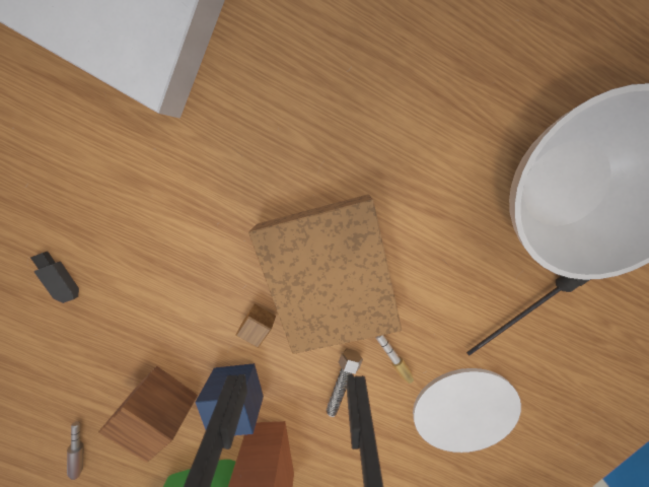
Roughly how far is the plug located at (395, 360) from the block located at (150, 415) in the actual scene? Answer: About 187 mm.
The surface at (438, 109) or the plug located at (395, 360): which one is farther away from the camera? Answer: The plug located at (395, 360).
Could you work out the distance between the surface at (350, 301) and the bolt located at (349, 366)? Answer: About 61 mm.
Any idea how far the cube located at (256, 326) is from the bowl located at (588, 189)? Answer: About 238 mm.
The block located at (150, 415) is how far from the camera? Answer: About 207 mm.
Tell me if the cube located at (256, 326) is beyond 400 mm from the camera. Answer: No.
